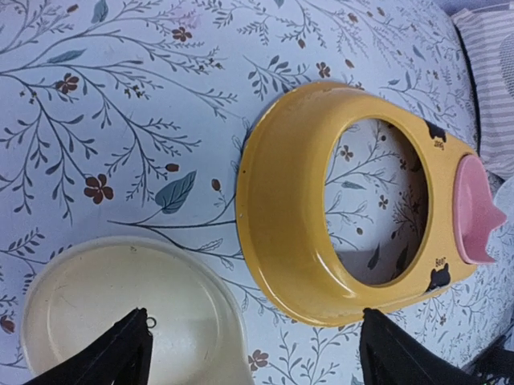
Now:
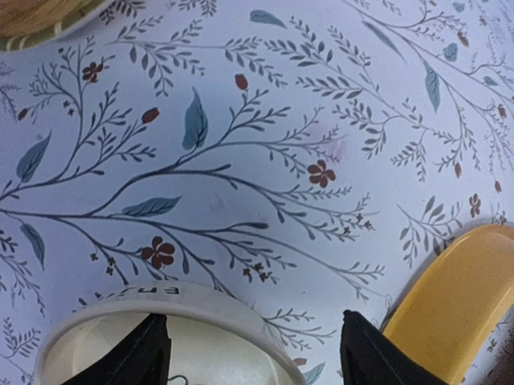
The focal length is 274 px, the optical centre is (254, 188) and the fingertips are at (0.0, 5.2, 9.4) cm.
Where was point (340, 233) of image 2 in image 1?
[196, 69]
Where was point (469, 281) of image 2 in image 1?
[320, 108]
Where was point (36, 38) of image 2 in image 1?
out of view
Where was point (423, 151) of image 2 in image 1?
[266, 28]
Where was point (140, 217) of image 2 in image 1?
[58, 63]
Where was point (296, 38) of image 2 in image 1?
out of view
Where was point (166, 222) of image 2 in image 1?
[75, 64]
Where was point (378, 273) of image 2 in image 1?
[232, 99]
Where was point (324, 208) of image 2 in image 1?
[183, 53]
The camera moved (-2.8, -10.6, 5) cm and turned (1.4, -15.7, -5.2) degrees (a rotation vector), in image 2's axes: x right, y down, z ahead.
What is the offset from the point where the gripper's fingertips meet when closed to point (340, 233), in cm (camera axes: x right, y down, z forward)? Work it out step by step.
Same point in image 1: (196, 69)
Lens distortion: too large to triangulate
Estimated depth ≈ 13.7 cm
Right of the camera ≈ 4.5 cm
Down from the camera ≈ 2.4 cm
Offset = (right, down, depth) - fingertips = (4.5, 2.4, 13.7) - (0.0, 5.2, 9.4) = (4.5, -2.8, 4.3) cm
Would the fingertips close on that exact spot? no
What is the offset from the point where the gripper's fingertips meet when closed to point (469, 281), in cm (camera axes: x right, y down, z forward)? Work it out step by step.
Same point in image 1: (320, 108)
Lens distortion: too large to triangulate
Estimated depth ≈ 12.0 cm
Right of the camera ≈ 12.6 cm
Down from the camera ≈ 5.4 cm
Offset = (right, down, depth) - fingertips = (12.6, 5.4, 12.0) - (0.0, 5.2, 9.4) = (12.6, 0.2, 2.6) cm
Would the fingertips close on that exact spot? no
